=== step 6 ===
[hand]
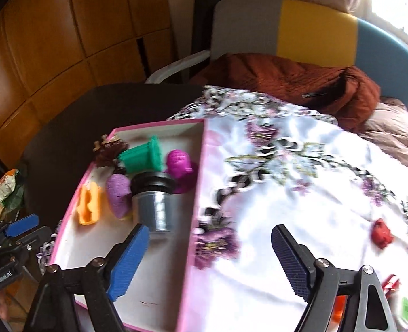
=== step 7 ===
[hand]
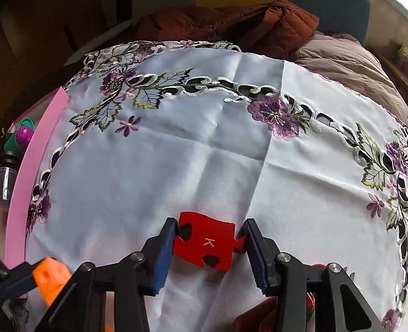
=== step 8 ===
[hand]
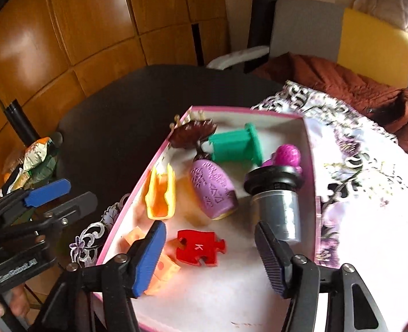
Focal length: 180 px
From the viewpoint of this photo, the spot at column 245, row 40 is one hundred nine centimetres away.
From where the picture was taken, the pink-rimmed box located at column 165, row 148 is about twenty-three centimetres away.
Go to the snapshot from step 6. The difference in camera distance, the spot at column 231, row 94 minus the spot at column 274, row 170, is twelve centimetres.
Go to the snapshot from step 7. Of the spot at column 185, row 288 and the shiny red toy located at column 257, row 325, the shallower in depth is the shiny red toy located at column 257, row 325.
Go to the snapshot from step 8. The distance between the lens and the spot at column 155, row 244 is nine centimetres.
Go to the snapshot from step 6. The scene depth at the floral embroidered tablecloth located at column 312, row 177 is twenty-two centimetres.
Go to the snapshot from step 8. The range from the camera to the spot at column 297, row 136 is twenty-four centimetres.
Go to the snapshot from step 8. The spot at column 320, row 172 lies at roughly twenty centimetres from the camera.
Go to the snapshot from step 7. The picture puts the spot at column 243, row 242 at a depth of ten centimetres.
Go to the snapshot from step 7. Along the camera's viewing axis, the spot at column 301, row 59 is thirty-three centimetres out.
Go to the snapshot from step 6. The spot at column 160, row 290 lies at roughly fifteen centimetres from the camera.
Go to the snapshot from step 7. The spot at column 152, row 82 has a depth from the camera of twenty-one centimetres.
